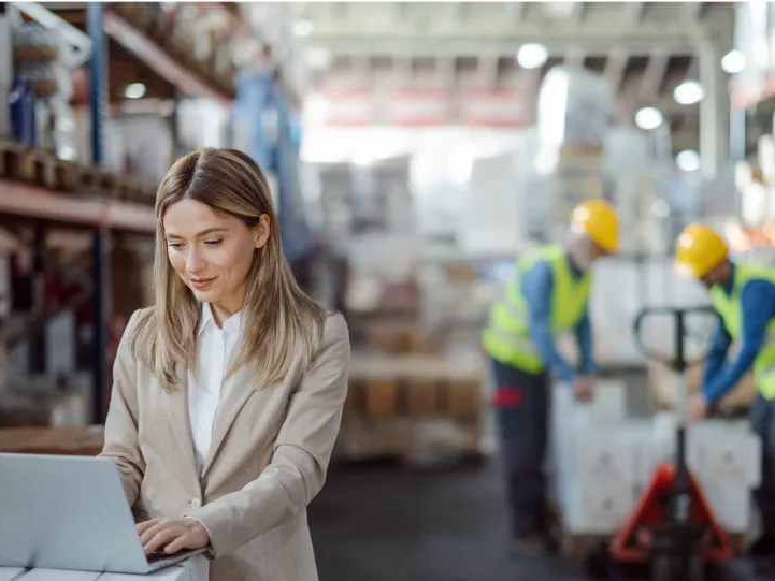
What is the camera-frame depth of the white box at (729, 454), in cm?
526.2
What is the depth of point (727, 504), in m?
5.320
